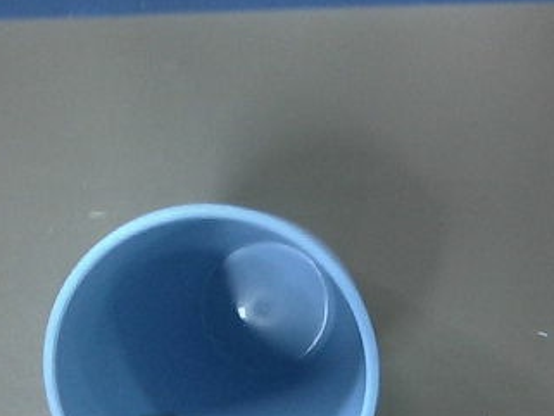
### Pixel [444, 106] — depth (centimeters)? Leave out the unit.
27.7

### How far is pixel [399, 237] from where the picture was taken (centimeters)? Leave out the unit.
28.1

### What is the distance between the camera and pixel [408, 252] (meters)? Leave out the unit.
0.281

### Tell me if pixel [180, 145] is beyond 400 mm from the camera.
nope

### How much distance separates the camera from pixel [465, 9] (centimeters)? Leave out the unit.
27.5

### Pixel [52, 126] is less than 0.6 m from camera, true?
yep

